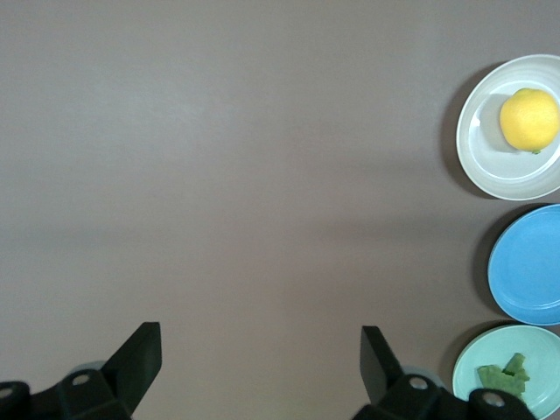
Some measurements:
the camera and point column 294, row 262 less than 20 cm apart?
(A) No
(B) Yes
(A) No
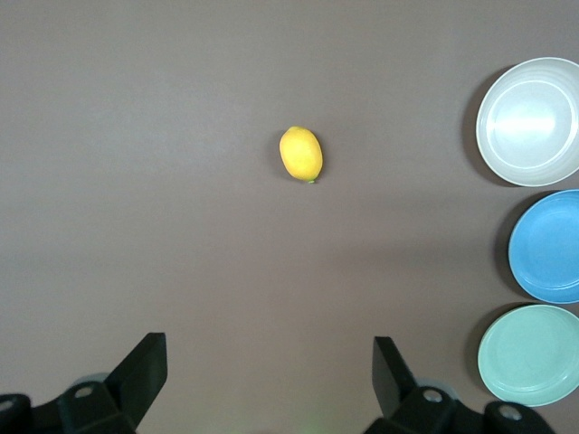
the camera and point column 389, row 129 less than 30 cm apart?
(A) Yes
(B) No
(B) No
